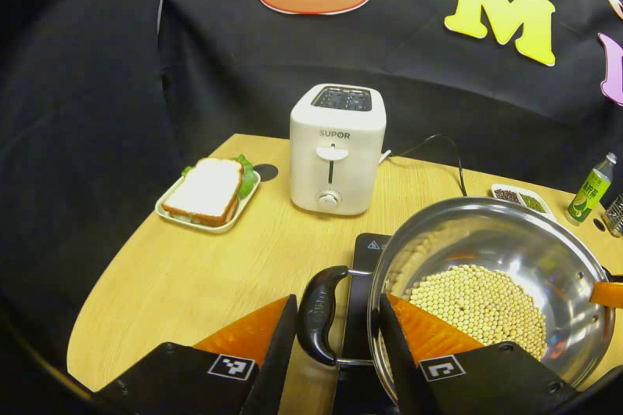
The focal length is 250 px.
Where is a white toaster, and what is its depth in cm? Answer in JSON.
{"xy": [338, 113], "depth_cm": 29.5}
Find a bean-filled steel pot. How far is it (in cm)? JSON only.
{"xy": [470, 230], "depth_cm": 23.1}
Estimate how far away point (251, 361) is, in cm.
6.9
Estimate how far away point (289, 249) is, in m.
0.298
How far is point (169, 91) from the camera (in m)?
0.472
